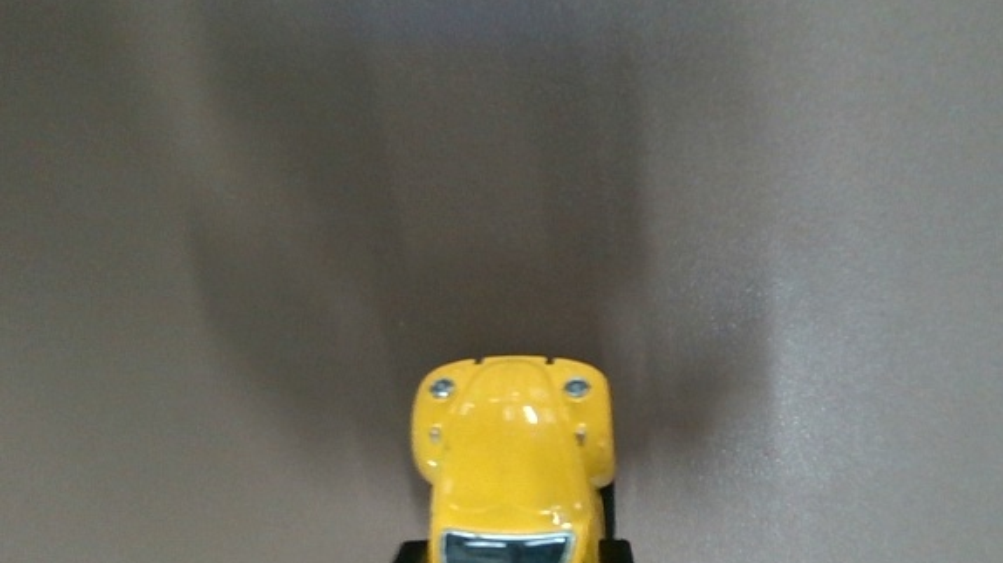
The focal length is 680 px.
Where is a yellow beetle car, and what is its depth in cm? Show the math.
Position in the image: (510, 429)
Edge pixels: (429, 548), (597, 548)
Size in the image = 597 − 429 = 168 px
Real size ≈ 3.5 cm
Distance = focal length × real size ÷ size in the image = 680 × 3.5 ÷ 168 = 14.2 cm
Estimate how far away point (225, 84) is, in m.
0.163
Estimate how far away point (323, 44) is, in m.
0.159
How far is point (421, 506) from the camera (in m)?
0.179
